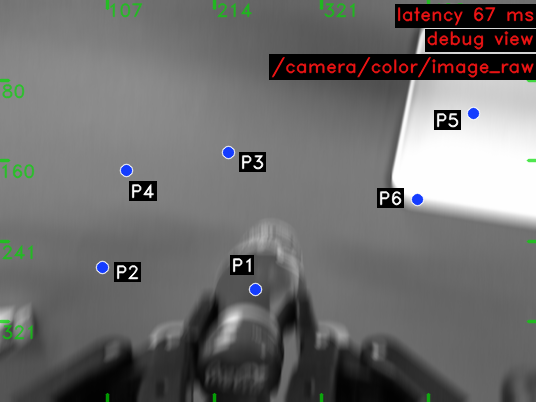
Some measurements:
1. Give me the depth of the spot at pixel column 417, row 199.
47.4 cm
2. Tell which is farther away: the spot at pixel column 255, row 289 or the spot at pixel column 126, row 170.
The spot at pixel column 126, row 170
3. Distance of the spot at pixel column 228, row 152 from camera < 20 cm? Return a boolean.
False
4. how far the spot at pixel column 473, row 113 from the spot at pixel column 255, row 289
46.4 cm
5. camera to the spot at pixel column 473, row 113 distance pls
45.6 cm
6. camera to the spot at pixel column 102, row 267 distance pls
50.6 cm
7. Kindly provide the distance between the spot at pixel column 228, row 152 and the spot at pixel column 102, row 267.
27.0 cm
